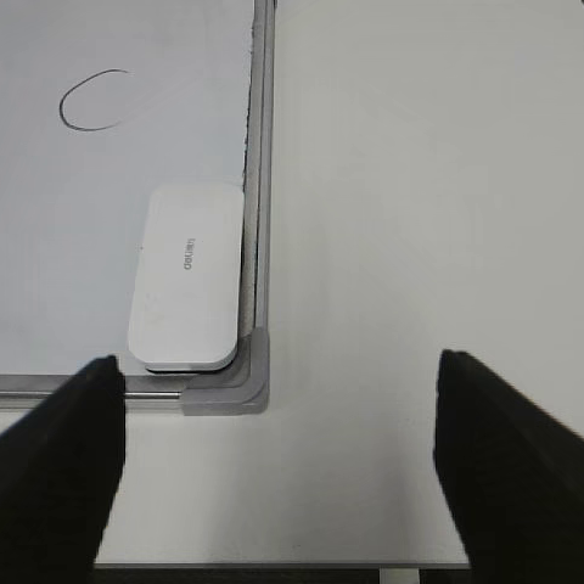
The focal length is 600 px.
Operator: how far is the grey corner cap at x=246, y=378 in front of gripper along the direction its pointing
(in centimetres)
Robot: To be level with the grey corner cap at x=246, y=378, the gripper must still advance 17.4 cm.
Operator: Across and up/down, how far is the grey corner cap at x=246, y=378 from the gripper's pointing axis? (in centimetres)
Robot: In the end effector's frame, pointing the fingers straight at the grey corner cap at x=246, y=378 calls for a shift of 1.5 cm to the left and 11.6 cm down.
